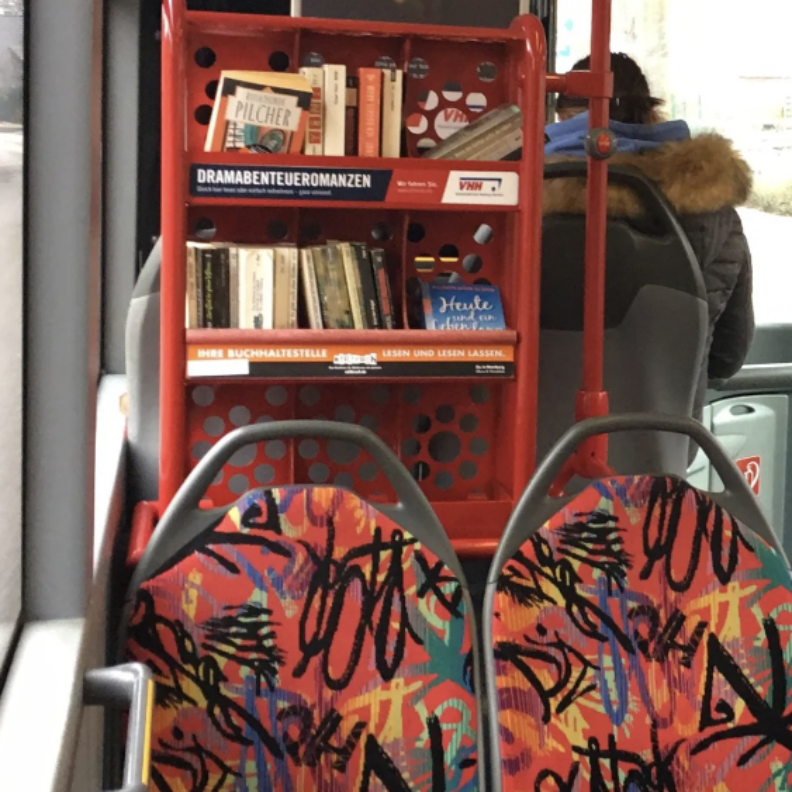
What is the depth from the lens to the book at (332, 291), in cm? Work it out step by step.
Edges: (327, 244), (339, 329)
Actual size across the line of sight ~ 14.0 cm
Size in the image = sqrt((339 - 327)**2 + (329 - 244)**2) = 86 px
Focal length ~ 1300 px
Distance from the camera = focal length * actual size / size in the image = 1300 * 14.0 / 86 = 211.6 cm
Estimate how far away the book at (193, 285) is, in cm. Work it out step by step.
Edges: (194, 242), (194, 329)
Actual size across the line of sight ~ 13.8 cm
Size in the image = 329 - 242 = 87 px
Distance from the camera = focal length * actual size / size in the image = 1300 * 13.8 / 87 = 206.2 cm
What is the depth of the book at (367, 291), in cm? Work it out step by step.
Edges: (362, 244), (373, 328)
Actual size across the line of sight ~ 14.0 cm
Size in the image = sqrt((373 - 362)**2 + (328 - 244)**2) = 85 px
Distance from the camera = focal length * actual size / size in the image = 1300 * 14.0 / 85 = 214.1 cm
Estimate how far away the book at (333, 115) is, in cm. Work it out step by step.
Edges: (334, 64), (334, 156)
Actual size across the line of sight ~ 14.8 cm
Size in the image = 156 - 64 = 92 px
Distance from the camera = focal length * actual size / size in the image = 1300 * 14.8 / 92 = 209.1 cm
